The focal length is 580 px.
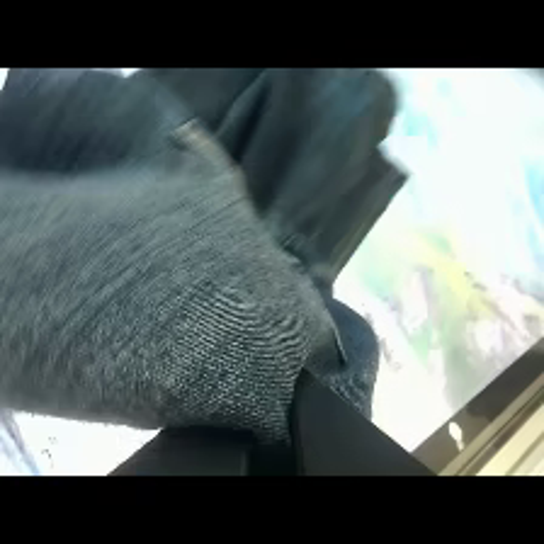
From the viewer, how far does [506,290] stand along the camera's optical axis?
2.321ft

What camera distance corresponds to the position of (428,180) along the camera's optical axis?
2.190ft

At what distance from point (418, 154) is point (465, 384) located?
0.866ft

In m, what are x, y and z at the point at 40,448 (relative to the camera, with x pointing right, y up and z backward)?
(-0.137, -0.107, -0.372)

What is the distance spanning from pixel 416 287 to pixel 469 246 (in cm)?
11.7

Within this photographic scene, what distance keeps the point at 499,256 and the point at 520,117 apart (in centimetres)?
23.4

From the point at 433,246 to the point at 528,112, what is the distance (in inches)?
13.05

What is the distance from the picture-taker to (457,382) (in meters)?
0.627

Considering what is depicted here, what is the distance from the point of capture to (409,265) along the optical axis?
2.022 feet

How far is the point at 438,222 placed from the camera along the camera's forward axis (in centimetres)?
66.3

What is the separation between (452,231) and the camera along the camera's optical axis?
0.673 metres

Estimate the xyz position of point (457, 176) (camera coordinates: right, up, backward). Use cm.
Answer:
(24.4, 12.7, -70.2)

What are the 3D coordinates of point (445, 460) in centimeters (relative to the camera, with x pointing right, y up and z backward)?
(19.3, -18.2, -59.0)

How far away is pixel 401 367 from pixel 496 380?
0.160 m

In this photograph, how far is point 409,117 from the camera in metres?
0.672

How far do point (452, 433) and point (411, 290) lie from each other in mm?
155

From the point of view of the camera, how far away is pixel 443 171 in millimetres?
688

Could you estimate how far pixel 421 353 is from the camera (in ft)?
1.970
